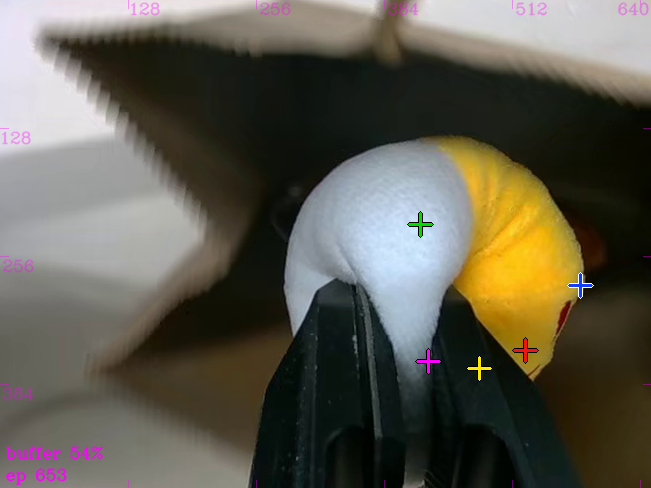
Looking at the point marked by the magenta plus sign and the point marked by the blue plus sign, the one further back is the point marked by the blue plus sign.
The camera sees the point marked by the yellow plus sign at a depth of 64 mm.
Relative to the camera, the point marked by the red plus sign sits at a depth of 102 mm.
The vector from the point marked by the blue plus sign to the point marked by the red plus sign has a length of 22 mm.
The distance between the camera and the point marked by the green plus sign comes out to 75 mm.
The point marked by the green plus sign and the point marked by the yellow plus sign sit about 24 mm from each other.
